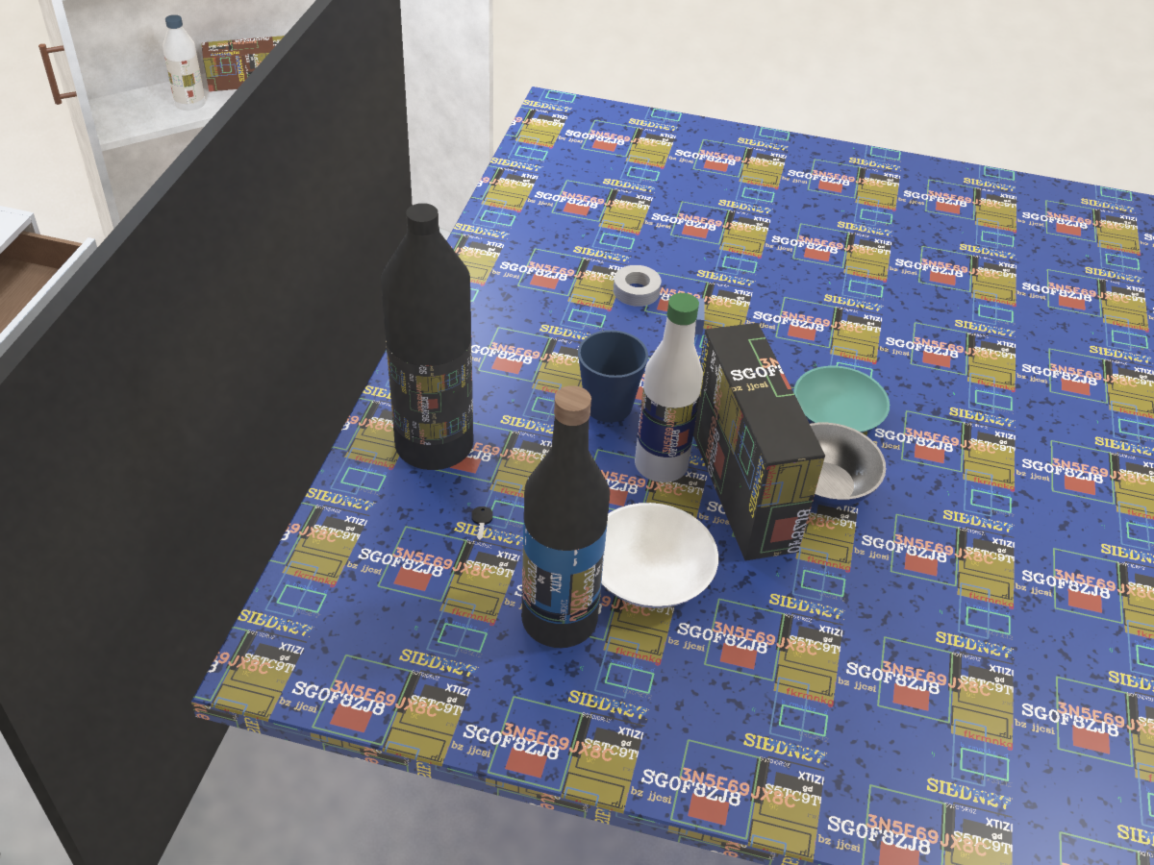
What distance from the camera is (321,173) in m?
1.74

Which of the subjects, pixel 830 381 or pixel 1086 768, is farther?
pixel 830 381

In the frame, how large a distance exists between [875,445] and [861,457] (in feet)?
0.08

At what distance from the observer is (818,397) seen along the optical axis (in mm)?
1461

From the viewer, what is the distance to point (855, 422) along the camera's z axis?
1.43 m

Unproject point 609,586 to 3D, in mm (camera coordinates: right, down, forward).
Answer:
(32, 151, 1214)

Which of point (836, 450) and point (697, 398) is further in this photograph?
point (836, 450)

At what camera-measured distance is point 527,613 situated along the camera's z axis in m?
1.19

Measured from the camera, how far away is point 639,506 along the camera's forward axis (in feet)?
4.23

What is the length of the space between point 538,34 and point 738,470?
238.3cm

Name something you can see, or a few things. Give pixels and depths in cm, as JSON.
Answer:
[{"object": "box", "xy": [756, 442], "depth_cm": 120.3}, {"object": "cup", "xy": [613, 361], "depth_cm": 143.2}]

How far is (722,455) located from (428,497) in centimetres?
31.8

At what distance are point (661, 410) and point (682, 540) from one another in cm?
13.7

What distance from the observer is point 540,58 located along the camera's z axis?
3.27m

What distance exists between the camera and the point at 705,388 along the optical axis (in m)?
1.34

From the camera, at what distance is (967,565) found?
129.7 centimetres

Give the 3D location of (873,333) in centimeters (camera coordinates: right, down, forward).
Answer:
(37.3, -12.5, 155.4)

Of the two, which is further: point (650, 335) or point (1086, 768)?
point (650, 335)
